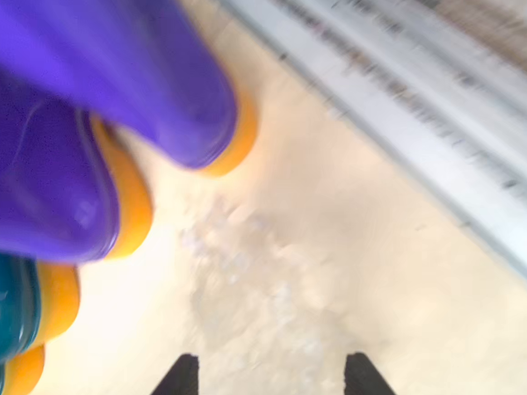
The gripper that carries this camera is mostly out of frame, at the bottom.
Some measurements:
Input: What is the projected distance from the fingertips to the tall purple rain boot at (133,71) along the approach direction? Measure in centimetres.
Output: 6cm
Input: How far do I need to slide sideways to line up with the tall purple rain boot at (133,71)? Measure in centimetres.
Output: left 5cm
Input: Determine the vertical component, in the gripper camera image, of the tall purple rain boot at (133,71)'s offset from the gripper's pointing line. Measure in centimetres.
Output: up 8cm
